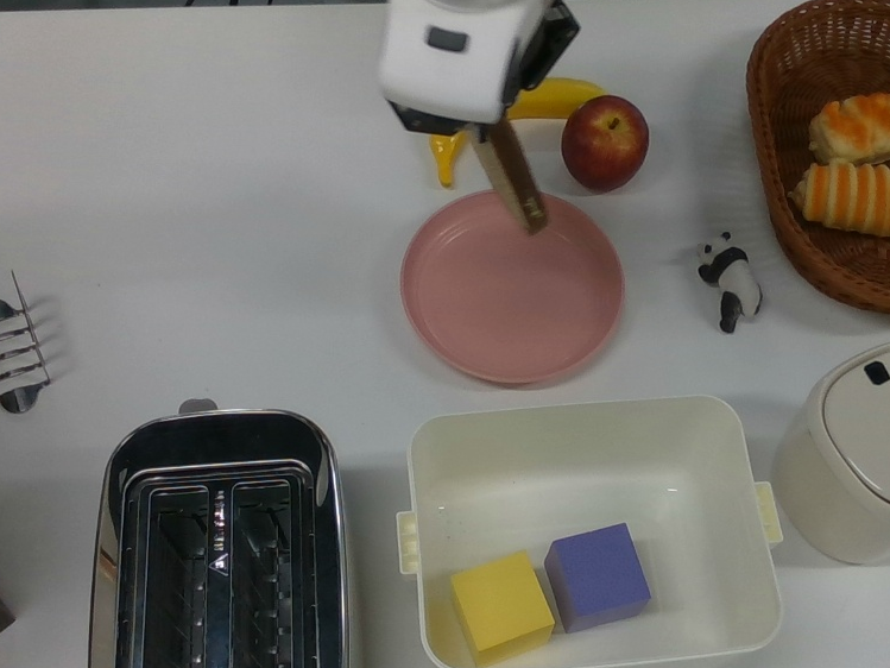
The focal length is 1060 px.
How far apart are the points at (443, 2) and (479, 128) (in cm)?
20.5
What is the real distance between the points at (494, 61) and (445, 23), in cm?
3.1
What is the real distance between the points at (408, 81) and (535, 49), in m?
0.11
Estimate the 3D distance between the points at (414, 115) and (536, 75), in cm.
9.5
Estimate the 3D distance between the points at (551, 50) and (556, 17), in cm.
2.2
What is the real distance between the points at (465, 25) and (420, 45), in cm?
2.5
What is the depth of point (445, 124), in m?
0.69
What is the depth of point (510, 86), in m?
0.68
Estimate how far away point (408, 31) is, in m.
0.54
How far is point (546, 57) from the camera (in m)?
0.68
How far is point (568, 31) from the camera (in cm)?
66.3
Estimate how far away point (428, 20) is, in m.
0.53
